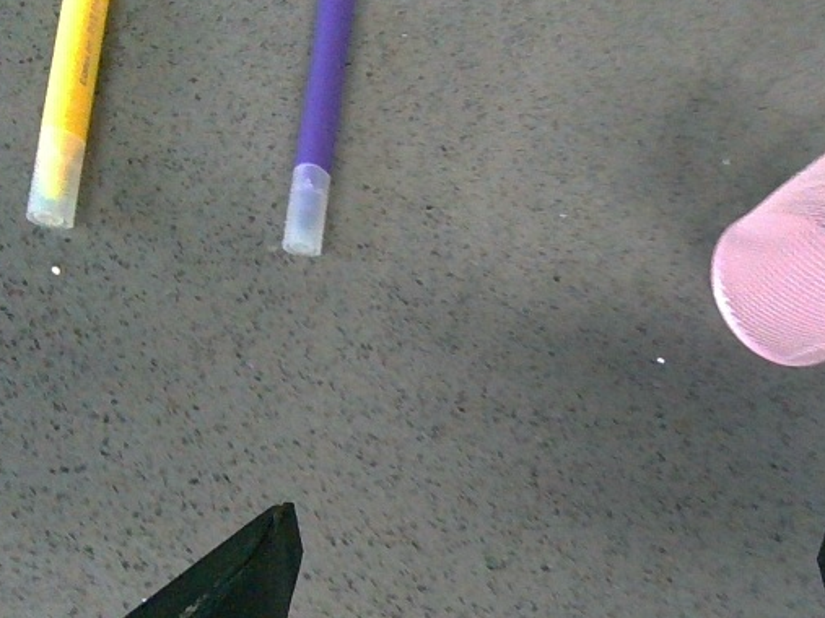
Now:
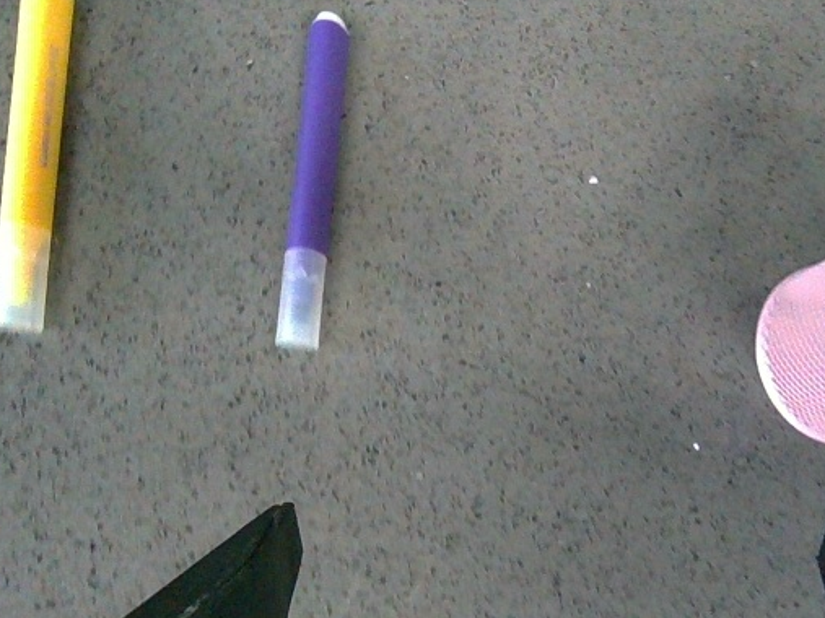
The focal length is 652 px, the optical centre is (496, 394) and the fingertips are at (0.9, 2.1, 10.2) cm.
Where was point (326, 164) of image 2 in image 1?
[333, 95]
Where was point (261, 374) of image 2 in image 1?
[267, 275]
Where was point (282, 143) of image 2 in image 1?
[293, 83]
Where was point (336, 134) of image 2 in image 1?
[341, 74]
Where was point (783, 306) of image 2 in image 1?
[734, 238]
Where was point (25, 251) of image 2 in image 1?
[62, 153]
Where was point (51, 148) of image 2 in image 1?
[90, 71]
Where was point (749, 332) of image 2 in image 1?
[706, 264]
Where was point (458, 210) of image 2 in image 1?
[447, 147]
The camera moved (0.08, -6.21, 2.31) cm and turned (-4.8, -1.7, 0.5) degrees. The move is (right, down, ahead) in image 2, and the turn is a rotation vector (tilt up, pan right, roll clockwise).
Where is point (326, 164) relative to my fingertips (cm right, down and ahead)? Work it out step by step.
Match in image 1: (333, 95)
Lens distortion: small
With the camera's turn undone = (333, 95) rotated by (4.8, 1.7, -0.5) degrees = (344, 30)
Disparity in y = 30 - 164 = -134 px
Pixels from centre = 30 - 394 = -364 px
Depth = (focal length * move down - pixels from centre * move ahead) / disparity = (652 * (-6.21) - (-364) * 2.31) / (-134) = (-4048.92 - (-840.84)) / (-134) = -3208.08 / (-134) = 23.9 cm
Right of the camera = (x - centre x) * depth / focal length = (326 - 496) * 23.9 / 652 = -6.2 cm
Down from the camera = (y - centre y) * depth / focal length = (164 - 394) * 23.9 / 652 = -8.4 cm
Offset = (right, down, depth) - fingertips = (-6.2, -8.4, 23.9) - (0.9, 2.1, 10.2) = (-7.1, -10.5, 13.7) cm
Between the fingers? no
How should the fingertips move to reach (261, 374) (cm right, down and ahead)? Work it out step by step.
Match in image 1: (267, 275)
Lens distortion: small
With the camera's turn undone = (267, 275) rotated by (4.8, 1.7, -0.5) degrees = (283, 221)
Disparity in y = 221 - 374 = -153 px
Pixels from centre = 221 - 394 = -173 px
Depth = (focal length * move down - pixels from centre * move ahead) / disparity = (652 * (-6.21) - (-173) * 2.31) / (-153) = (-4048.92 - (-399.63)) / (-153) = -3649.29 / (-153) = 23.9 cm
Right of the camera = (x - centre x) * depth / focal length = (261 - 496) * 23.9 / 652 = -8.6 cm
Down from the camera = (y - centre y) * depth / focal length = (374 - 394) * 23.9 / 652 = -0.7 cm
Offset = (right, down, depth) - fingertips = (-8.6, -0.7, 23.9) - (0.9, 2.1, 10.2) = (-9.5, -2.8, 13.7) cm
Between the fingers? no
